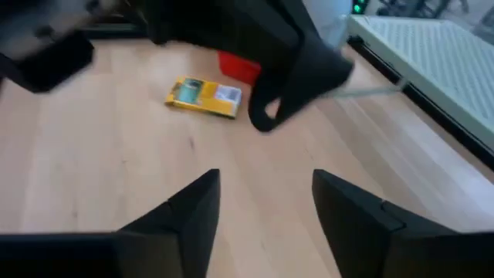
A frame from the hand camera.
Input: You're trying to reach the yellow printed packet seen at (204, 96). Move left or right? Tell me briefly.
Output: My answer: left.
Input: Forward distance along the approach axis, fingertips to the yellow printed packet seen at (204, 96)? Tell me briefly.
Output: Close to 30.7 cm.
